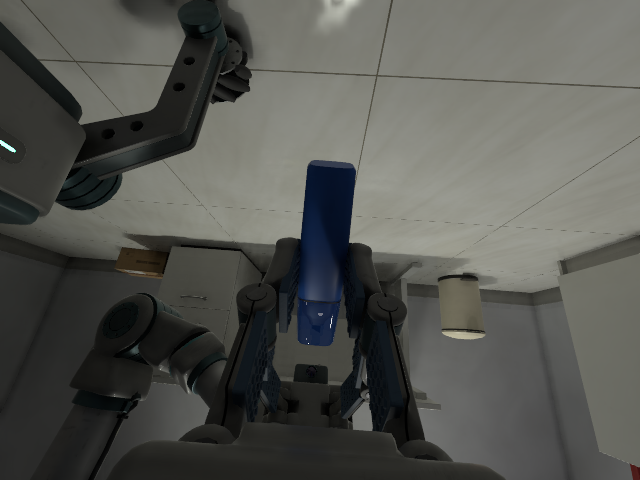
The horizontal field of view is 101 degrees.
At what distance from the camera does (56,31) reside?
0.477m

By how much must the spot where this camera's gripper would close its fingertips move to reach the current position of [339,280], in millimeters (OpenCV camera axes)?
(9, 4, 6)

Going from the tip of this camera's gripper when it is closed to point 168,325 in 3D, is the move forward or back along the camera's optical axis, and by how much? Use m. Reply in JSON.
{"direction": "forward", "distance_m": 0.242}

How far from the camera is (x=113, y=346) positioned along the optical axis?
1.193 feet

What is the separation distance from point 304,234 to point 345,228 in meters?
0.020

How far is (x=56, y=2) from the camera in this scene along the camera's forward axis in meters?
0.433

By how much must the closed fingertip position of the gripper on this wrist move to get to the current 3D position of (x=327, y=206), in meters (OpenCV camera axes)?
(0.002, -0.033, -0.015)

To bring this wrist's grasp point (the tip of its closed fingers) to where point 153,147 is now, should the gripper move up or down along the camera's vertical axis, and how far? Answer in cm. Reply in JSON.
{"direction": "up", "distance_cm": 13.5}

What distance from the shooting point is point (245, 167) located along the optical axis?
81.6 cm

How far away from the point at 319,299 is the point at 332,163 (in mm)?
73

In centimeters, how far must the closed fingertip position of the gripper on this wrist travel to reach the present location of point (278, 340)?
178.1

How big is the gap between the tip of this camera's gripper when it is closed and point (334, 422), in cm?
13.7

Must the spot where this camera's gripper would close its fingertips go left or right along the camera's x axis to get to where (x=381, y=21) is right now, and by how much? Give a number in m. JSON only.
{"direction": "right", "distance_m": 0.097}

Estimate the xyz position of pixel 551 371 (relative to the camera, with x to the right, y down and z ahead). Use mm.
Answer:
(1579, 897, 1806)

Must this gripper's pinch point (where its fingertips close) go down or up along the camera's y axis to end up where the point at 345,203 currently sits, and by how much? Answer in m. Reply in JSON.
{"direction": "up", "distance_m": 0.034}

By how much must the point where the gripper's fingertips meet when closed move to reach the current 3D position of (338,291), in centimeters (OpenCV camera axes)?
(0.9, 1.0, 0.9)

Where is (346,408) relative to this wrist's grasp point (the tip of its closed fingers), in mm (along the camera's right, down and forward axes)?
(18, 104, 56)

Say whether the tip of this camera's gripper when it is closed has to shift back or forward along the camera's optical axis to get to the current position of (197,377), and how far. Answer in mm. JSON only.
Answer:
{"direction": "forward", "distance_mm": 199}

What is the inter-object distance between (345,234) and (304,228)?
0.020 metres

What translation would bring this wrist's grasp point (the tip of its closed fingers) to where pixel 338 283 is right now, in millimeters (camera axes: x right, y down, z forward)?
(9, 5, 7)
